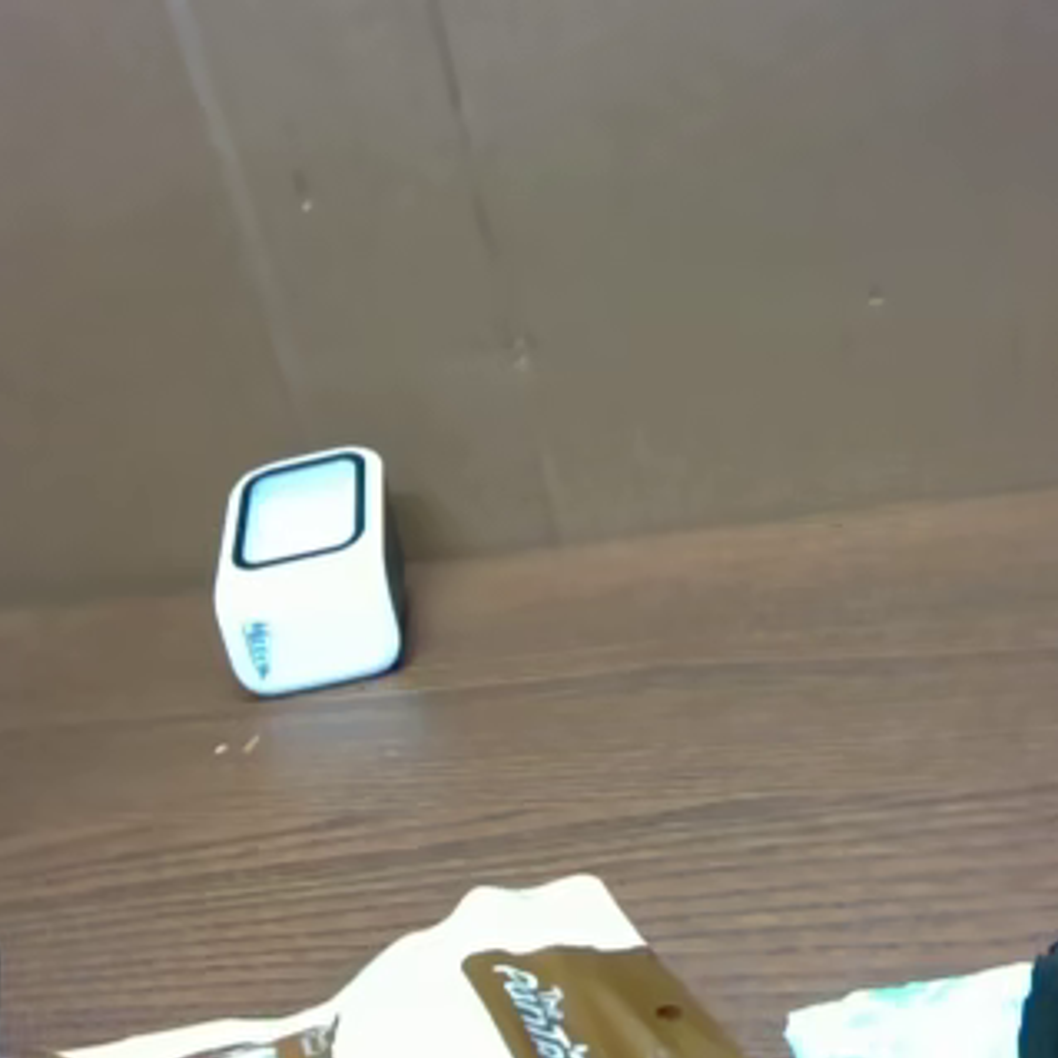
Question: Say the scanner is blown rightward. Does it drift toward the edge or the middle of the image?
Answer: the middle

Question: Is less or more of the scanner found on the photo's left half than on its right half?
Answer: more

